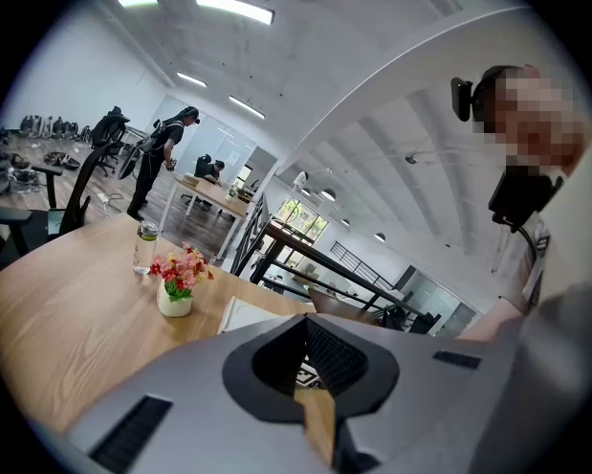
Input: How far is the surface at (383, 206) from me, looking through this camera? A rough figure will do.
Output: 501 centimetres
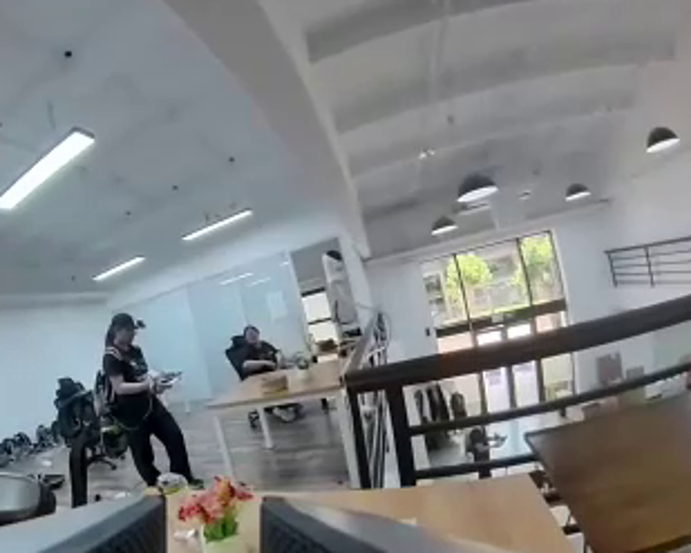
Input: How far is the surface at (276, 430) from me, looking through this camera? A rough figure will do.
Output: 348 centimetres
